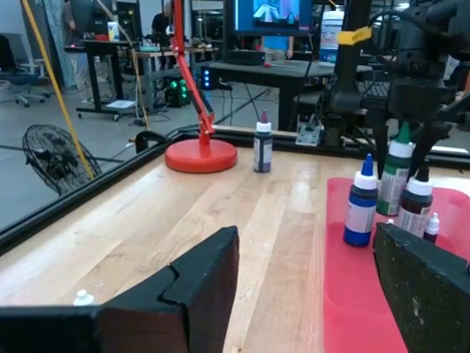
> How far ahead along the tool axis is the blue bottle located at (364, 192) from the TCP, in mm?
Around 281 millimeters forward.
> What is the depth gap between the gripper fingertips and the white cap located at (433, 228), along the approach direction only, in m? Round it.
Approx. 0.28 meters.
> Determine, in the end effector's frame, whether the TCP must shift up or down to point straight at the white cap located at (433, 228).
You'd move down.
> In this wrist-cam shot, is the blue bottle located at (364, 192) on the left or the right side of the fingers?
Right for the blue bottle located at (364, 192).
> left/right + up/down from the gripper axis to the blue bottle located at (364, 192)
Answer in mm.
Go 102 millimeters right and 103 millimeters down.
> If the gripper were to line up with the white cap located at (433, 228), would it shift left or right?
My answer: right.
